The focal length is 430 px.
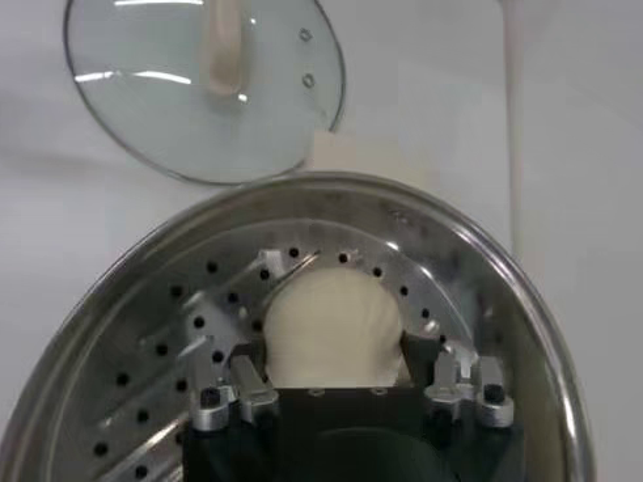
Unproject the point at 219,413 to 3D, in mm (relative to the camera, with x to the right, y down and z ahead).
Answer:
(-34, 58, 143)

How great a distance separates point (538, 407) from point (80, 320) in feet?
0.87

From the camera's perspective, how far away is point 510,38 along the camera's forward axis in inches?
24.37

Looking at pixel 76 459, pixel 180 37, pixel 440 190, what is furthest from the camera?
pixel 440 190

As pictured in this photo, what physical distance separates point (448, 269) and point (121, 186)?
0.982ft

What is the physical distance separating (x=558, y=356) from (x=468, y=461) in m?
0.17

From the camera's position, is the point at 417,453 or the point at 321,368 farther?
the point at 321,368

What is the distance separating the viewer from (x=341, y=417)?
0.15 metres

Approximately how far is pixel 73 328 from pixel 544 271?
50.2cm

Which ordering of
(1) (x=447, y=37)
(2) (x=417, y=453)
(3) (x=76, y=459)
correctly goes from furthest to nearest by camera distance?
(1) (x=447, y=37) → (3) (x=76, y=459) → (2) (x=417, y=453)

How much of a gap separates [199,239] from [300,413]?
0.465 ft

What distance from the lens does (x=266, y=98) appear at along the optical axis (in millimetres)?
466

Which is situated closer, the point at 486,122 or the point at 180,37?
the point at 180,37

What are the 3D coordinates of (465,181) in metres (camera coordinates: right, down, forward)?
(0.180, -0.074, 0.541)

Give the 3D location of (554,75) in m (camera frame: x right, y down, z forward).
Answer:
(0.292, -0.207, 0.542)

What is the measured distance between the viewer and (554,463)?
25.7cm

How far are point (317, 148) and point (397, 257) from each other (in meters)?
0.21

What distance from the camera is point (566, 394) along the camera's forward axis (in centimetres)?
25.9

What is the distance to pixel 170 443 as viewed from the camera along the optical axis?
0.768ft

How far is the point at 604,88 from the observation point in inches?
18.85

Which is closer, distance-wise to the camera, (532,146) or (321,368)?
(321,368)

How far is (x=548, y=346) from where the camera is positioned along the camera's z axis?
10.51 inches

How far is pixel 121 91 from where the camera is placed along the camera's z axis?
1.359 feet
